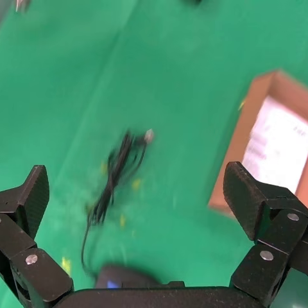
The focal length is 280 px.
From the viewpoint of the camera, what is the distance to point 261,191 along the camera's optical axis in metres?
0.12

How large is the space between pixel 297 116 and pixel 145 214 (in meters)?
0.36

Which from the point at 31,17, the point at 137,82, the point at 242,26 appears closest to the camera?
the point at 31,17

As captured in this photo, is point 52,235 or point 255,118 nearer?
point 52,235

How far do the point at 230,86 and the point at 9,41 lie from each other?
35.4 centimetres

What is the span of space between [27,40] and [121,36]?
0.14 m

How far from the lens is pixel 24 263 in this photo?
75 mm

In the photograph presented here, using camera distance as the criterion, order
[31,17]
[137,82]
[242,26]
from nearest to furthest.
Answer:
1. [31,17]
2. [137,82]
3. [242,26]

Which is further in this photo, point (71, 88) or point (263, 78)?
point (263, 78)

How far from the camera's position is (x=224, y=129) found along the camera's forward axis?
492 mm

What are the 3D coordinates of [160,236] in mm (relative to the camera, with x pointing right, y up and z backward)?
(8, -126, -434)

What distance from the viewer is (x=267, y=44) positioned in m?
0.54

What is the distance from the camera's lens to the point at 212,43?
0.48 meters

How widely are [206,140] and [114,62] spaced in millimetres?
195

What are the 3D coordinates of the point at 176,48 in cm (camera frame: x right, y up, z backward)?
(3.3, 16.7, -45.3)

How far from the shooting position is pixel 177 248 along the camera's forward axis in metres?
0.45

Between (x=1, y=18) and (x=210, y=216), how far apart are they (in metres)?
0.42

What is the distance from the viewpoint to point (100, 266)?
391mm

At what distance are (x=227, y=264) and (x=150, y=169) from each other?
21.7 cm

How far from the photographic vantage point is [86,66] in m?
0.39

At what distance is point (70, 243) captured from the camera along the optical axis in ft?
1.22

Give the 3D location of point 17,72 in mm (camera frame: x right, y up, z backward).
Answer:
(-179, 106, -346)

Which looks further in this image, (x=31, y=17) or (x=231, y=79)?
(x=231, y=79)
